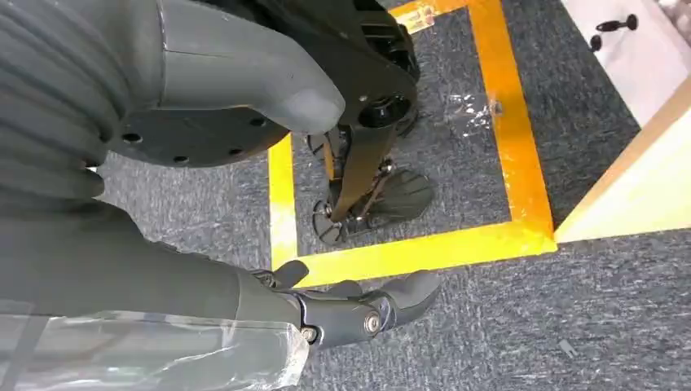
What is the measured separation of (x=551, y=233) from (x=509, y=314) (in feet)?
0.50

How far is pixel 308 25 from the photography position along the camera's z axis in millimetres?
206

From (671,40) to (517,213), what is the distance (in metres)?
0.31

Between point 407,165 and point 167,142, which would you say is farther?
point 407,165

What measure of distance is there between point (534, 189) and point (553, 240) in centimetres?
9.3

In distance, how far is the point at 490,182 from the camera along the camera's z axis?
64.4 cm

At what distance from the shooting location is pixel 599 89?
61.6 centimetres

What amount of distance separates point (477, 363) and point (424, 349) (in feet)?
0.28

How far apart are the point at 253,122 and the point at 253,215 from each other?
0.65 m

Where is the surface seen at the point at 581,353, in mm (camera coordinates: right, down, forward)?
(359, 238, 532)

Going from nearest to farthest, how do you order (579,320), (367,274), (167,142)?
1. (167,142)
2. (579,320)
3. (367,274)

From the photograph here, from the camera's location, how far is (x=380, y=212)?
0.69 meters

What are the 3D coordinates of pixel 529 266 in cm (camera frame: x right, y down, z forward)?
(30.7, 11.5, 58.7)

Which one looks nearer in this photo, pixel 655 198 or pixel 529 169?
pixel 655 198

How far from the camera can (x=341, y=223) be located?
71.1cm

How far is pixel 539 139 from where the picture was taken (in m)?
0.63

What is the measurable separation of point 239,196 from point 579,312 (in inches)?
28.24

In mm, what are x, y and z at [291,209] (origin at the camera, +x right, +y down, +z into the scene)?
(-121, 26, 792)

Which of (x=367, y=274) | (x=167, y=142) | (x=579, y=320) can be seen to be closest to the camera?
(x=167, y=142)

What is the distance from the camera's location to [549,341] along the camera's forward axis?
55.0 centimetres

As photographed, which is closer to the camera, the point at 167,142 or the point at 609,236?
the point at 167,142

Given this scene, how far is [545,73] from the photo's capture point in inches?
25.86

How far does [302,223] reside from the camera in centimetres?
77.3
